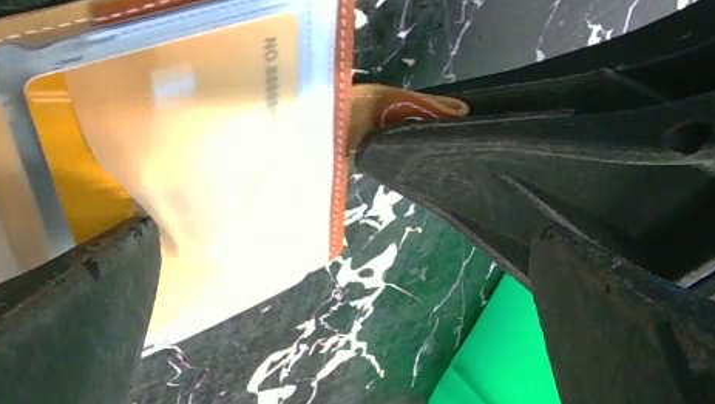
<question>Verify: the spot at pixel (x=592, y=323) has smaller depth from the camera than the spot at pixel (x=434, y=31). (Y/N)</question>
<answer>Y</answer>
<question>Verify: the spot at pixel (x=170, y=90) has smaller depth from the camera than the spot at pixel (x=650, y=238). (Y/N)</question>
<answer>Y</answer>
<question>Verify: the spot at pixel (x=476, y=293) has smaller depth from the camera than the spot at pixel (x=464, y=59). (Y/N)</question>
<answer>N</answer>
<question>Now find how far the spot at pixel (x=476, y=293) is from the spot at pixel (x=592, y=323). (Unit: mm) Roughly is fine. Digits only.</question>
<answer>213</answer>
